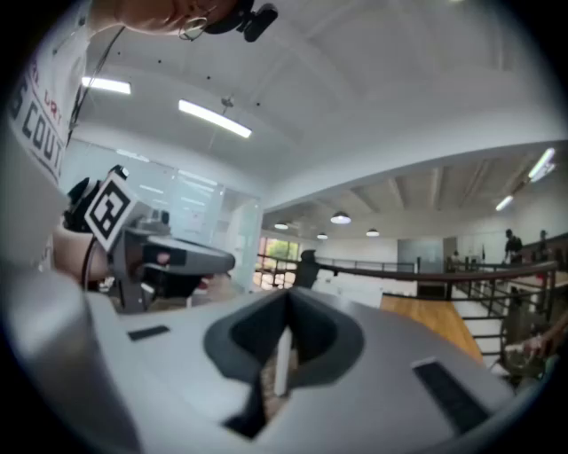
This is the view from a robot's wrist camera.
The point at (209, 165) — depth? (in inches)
I'd estimate 107.5 in.
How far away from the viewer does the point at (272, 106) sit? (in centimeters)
It's about 219.1 cm away.
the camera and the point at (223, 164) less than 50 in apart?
no
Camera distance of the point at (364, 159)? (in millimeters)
The camera is 1581 mm from the point at (364, 159).
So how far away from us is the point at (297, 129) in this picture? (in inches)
The point at (297, 129) sits about 108.7 in away.
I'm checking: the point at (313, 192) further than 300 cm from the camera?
no
